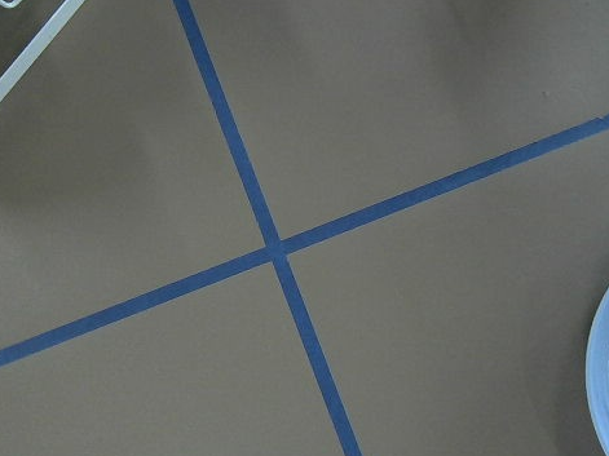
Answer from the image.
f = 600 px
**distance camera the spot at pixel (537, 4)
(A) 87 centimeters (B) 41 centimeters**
(B)

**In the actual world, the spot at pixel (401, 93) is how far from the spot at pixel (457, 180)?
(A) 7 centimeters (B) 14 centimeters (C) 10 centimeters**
(A)

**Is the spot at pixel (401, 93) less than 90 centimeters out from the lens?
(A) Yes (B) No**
(A)

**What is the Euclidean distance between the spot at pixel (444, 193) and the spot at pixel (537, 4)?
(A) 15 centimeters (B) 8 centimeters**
(A)

